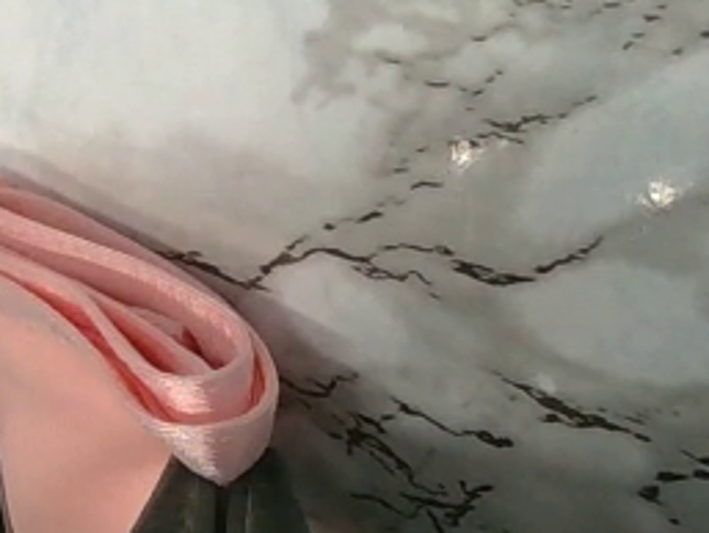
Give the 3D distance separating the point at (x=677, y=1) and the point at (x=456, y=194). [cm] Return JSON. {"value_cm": 3.1}
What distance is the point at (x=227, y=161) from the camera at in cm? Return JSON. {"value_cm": 13.7}
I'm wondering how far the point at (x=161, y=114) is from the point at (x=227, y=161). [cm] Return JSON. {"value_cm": 1.3}
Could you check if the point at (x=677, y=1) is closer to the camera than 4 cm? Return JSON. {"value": false}
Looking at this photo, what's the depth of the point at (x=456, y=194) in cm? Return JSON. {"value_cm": 11.6}
